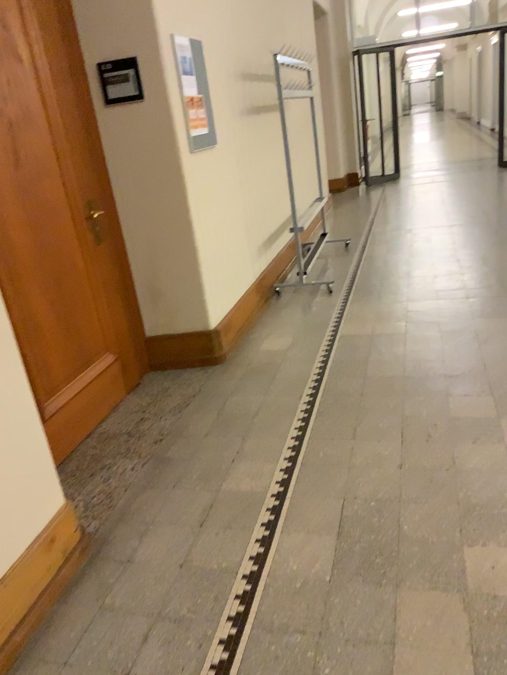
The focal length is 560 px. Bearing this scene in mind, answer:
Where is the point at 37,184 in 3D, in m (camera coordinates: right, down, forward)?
(-0.96, -0.65, 2.51)

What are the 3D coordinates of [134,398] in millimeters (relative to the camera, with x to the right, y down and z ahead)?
(-655, 380, 3135)

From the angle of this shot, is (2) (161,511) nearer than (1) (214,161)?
Yes

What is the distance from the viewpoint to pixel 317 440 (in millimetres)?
2518

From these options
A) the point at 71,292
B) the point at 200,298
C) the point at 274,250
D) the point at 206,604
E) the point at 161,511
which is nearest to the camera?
the point at 206,604

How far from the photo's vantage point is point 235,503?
2.17 m

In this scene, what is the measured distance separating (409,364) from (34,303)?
1.95m

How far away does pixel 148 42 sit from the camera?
2846 millimetres

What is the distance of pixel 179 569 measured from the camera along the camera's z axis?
188 centimetres

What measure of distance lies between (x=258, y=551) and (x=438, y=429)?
3.31 ft

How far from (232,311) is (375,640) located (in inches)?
99.8

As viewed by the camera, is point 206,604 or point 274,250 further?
point 274,250

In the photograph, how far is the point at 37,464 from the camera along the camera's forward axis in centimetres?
182

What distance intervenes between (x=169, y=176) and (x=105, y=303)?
775mm

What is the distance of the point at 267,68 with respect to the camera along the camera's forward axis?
4633 mm

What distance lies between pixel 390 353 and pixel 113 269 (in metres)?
1.65

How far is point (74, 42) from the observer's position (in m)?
2.86

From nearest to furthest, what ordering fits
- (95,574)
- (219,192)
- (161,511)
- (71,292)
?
(95,574)
(161,511)
(71,292)
(219,192)

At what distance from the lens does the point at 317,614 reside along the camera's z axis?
1.64 metres

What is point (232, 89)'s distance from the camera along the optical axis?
396 centimetres

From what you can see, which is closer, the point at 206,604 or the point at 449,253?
the point at 206,604

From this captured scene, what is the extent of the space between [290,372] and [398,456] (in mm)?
1014

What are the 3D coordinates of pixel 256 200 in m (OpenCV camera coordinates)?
(0.03, -1.03, 4.45)
